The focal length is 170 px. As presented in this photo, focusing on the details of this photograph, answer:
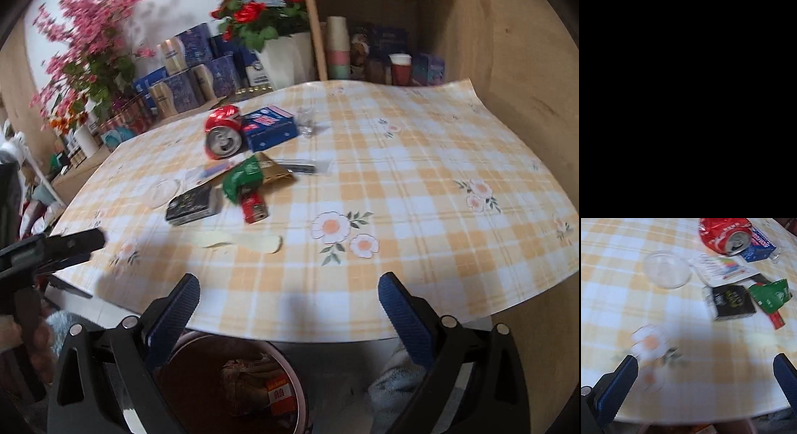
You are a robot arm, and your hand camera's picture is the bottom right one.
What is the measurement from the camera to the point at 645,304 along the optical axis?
192 millimetres

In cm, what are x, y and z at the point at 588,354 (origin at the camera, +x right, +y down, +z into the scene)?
(-10.3, 3.2, 14.8)

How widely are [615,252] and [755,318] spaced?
9.04 inches

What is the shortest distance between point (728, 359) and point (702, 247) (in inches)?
7.77

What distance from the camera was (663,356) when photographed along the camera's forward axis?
0.565ft

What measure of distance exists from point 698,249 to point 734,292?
0.108 m

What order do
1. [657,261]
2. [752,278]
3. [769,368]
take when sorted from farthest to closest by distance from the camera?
[752,278] > [657,261] > [769,368]

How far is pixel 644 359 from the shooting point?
0.165 meters

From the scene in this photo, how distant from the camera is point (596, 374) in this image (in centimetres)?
14.3

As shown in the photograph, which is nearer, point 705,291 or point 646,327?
point 646,327

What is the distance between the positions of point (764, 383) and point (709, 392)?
0.076 m

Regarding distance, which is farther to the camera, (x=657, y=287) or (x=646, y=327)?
(x=657, y=287)

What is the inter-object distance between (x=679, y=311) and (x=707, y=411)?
11.9 centimetres

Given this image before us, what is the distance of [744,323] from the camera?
223mm

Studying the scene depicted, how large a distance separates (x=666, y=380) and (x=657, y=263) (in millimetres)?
157

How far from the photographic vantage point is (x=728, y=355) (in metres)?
0.194

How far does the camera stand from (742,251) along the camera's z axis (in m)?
0.274

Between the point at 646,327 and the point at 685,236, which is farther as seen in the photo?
the point at 685,236

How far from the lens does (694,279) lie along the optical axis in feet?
0.761

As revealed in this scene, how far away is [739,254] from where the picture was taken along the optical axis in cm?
29.9

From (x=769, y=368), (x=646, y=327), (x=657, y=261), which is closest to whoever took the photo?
(x=646, y=327)

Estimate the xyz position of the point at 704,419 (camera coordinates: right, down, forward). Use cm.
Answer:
(1.4, 9.7, 15.3)

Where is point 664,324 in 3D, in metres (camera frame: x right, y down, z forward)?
(-0.028, -0.002, 0.188)
